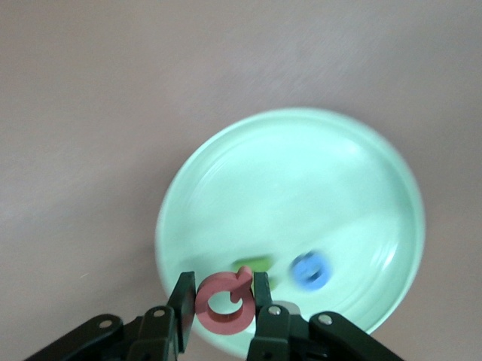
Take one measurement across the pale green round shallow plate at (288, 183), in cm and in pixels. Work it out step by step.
Actual span: about 18.9 cm
Edges: (170, 186), (423, 236)
Span in the image = sqrt((423 - 170)^2 + (236 - 186)^2) = 258 px
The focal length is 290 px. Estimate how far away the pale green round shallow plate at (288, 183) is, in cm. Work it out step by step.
Distance from the camera = focal length * actual span / span in the image = 290 * 18.9 / 258 = 21.2 cm
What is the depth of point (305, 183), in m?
0.23
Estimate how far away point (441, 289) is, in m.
0.25
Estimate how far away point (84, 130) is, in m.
0.23
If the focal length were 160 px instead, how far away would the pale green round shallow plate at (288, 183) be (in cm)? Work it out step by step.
Distance from the camera = focal length * actual span / span in the image = 160 * 18.9 / 258 = 11.7 cm
